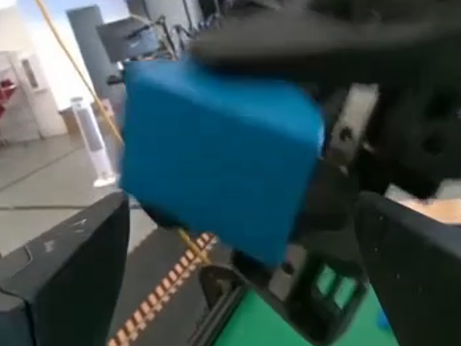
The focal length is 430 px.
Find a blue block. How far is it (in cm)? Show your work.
Pixel: (221, 133)
Endpoints: (124, 119), (308, 183)
Size in pixels = sqrt((308 - 124)^2 + (183 - 119)^2) = 195 px
True size: about 3.8 cm
Distance from the camera = focal length * true size / size in pixels = 430 * 3.8 / 195 = 8.4 cm
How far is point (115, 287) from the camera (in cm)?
9.4
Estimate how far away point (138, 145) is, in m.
0.088
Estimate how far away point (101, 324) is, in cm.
8.5
